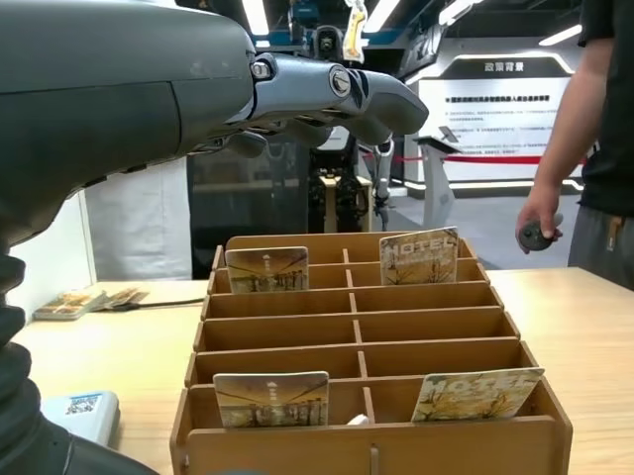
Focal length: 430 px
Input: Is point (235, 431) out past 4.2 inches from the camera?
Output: Yes
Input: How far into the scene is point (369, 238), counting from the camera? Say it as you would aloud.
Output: Thirteen inches
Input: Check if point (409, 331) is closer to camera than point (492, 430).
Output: No
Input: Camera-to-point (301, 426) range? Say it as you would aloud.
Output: Eight inches
